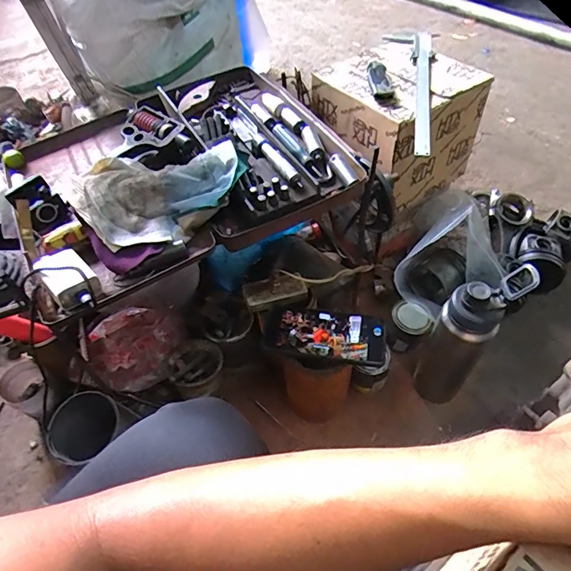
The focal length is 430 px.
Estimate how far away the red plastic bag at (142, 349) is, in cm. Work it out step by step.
Opposite edges: (86, 340), (183, 340)
Real size ≈ 16.7 cm
Size in pixels = 183 - 86 = 97 px
Distance from the camera = focal length · real size / size in pixels = 430 · 16.7 / 97 = 74.0 cm
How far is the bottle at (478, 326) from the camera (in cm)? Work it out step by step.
Opposite edges: (528, 263), (425, 399)
Real size ≈ 25.8 cm
Size in pixels = √((528 - 425)² + (399 - 263)²) = 171 px
Distance from the camera = focal length · real size / size in pixels = 430 · 25.8 / 171 = 64.9 cm
